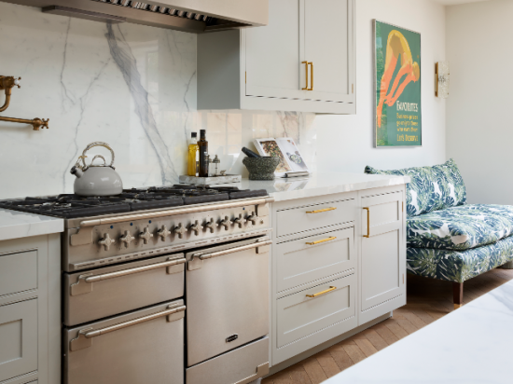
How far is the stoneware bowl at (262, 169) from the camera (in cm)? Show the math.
Endpoints: (242, 162), (277, 162)
Real span ≈ 20.6 cm
Apparent span = 277 - 242 = 35 px
Focal length ≈ 620 px
Distance from the camera = focal length × real span / apparent span = 620 × 20.6 / 35 = 364.9 cm
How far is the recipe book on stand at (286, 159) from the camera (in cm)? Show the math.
Endpoints: (254, 139), (309, 172)
Real span ≈ 41.4 cm
Apparent span = √((309 - 254)² + (172 - 139)²) = 64 px
Distance from the camera = focal length × real span / apparent span = 620 × 41.4 / 64 = 401.1 cm
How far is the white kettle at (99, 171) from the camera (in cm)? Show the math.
Endpoints: (96, 141), (96, 195)
Real span ≈ 22.2 cm
Apparent span = 195 - 141 = 54 px
Distance from the camera = focal length × real span / apparent span = 620 × 22.2 / 54 = 254.9 cm
